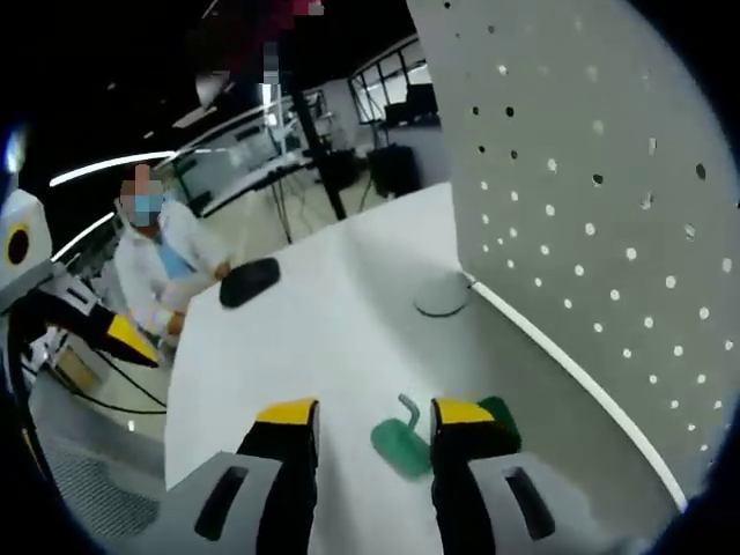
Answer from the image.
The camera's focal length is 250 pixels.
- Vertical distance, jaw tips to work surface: 3 cm
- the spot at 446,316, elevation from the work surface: 0 cm
